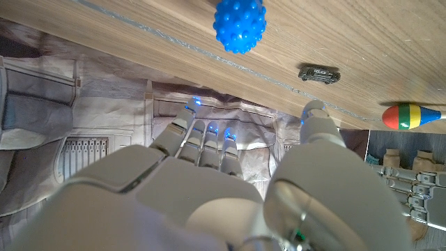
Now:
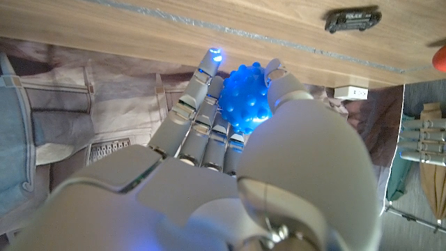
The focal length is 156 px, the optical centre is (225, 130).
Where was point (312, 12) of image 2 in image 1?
[289, 61]
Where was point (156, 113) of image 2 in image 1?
[141, 118]
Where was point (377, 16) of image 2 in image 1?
[336, 76]
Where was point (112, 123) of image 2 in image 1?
[93, 120]
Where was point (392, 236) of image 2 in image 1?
out of view
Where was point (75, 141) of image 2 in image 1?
[49, 132]
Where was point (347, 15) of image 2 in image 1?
[315, 70]
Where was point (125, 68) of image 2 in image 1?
[117, 69]
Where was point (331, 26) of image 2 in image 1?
[302, 75]
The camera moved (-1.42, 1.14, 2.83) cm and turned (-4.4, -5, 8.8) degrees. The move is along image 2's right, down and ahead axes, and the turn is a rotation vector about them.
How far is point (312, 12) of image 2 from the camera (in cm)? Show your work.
Same point in image 1: (289, 61)
Lens distortion: small, but non-square pixels can throw off triangulation
Estimated depth ≈ 25.7 cm
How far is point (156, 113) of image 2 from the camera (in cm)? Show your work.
Same point in image 1: (141, 118)
Lens distortion: small
With the camera's turn undone = (141, 118) rotated by (4.4, 5, -8.8) degrees = (156, 118)
Parallax in y = 118 - 113 = 5 px, too small to triangulate
Estimated depth ≈ 47.8 cm
